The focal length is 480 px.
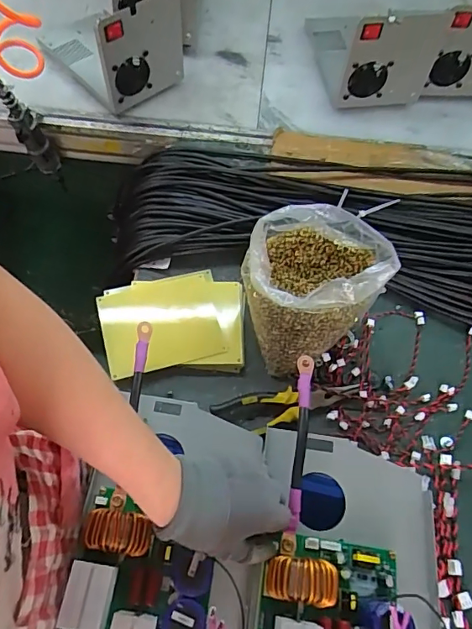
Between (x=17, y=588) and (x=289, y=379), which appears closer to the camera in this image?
(x=17, y=588)

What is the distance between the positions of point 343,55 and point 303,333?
0.661m

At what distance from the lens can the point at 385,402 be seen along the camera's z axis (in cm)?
62.5

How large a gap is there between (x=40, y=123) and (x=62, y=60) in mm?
168

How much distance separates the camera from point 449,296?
0.694 metres

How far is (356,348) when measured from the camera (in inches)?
25.79

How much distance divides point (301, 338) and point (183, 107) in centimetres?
51.5

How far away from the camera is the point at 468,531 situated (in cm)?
56.0

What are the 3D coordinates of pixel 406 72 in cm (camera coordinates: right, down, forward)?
(30.2, -42.7, 83.4)

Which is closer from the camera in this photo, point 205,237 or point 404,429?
point 404,429

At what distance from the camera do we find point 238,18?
38.13 inches

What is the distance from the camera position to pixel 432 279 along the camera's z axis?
27.62 inches

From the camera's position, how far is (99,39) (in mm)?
696

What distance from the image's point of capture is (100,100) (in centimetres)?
83.1

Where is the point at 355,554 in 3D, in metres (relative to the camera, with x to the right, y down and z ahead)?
(0.110, 0.220, 0.450)

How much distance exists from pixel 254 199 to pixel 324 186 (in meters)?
0.119

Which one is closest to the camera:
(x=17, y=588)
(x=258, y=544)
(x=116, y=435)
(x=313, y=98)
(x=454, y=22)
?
(x=17, y=588)

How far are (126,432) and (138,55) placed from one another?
650mm

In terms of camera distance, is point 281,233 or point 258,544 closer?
point 258,544

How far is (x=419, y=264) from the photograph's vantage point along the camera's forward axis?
0.708m

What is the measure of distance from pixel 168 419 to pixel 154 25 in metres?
0.612

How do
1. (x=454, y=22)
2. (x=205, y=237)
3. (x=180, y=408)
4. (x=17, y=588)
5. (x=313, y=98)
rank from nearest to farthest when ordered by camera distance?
(x=17, y=588)
(x=180, y=408)
(x=205, y=237)
(x=454, y=22)
(x=313, y=98)

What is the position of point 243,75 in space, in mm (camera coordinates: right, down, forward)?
(16, -467, 913)
